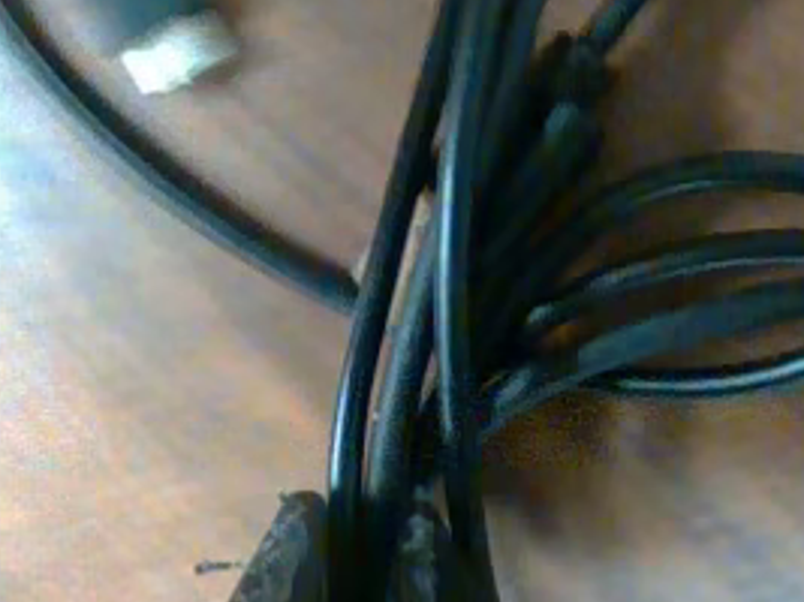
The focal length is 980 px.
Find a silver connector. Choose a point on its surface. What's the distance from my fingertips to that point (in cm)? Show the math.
Where the fingertips would meet: pixel (374, 548), depth ≈ 9.5 cm
Silver connector: pixel (188, 46), depth ≈ 11.5 cm
Forward = object depth − fingertip depth = 11.5 − 9.5 = 2.0 cm
Right of the fingertips ≈ -2.2 cm
Down from the fingertips ≈ -5.2 cm
Straight-line distance = √(forward² + right² + down²) = √(2.0² + (-2.2)² + (-5.2)²) = 6.0 cm
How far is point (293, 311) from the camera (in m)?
0.113
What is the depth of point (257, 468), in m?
0.114
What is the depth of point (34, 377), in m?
0.121
